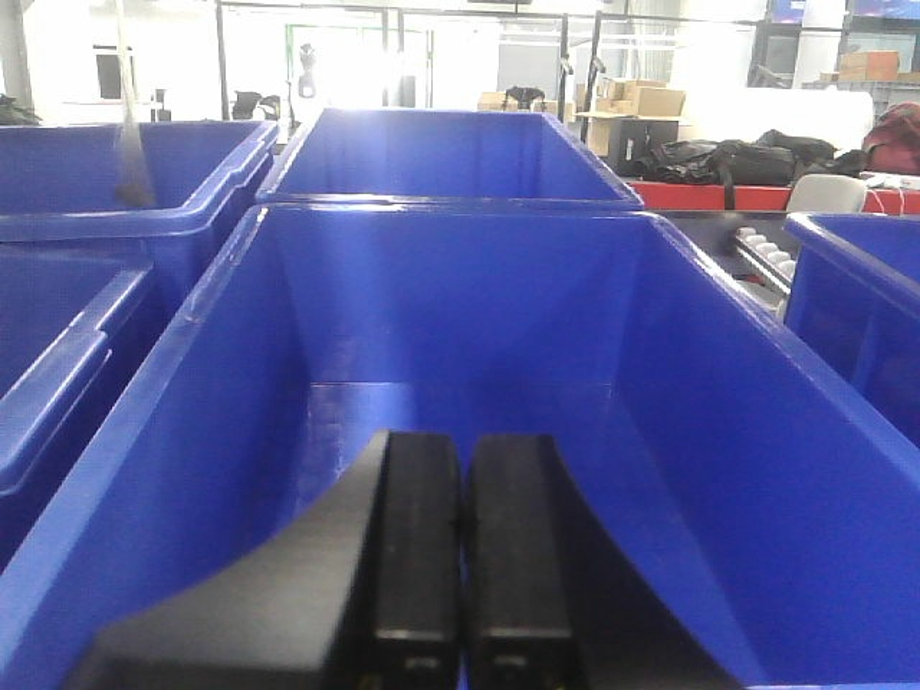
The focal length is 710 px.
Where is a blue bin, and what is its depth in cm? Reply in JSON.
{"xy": [365, 157], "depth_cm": 101.9}
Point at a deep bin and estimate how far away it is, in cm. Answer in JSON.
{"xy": [752, 485], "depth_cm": 41.9}
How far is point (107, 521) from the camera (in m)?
0.268
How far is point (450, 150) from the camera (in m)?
1.031
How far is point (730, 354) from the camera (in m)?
0.453
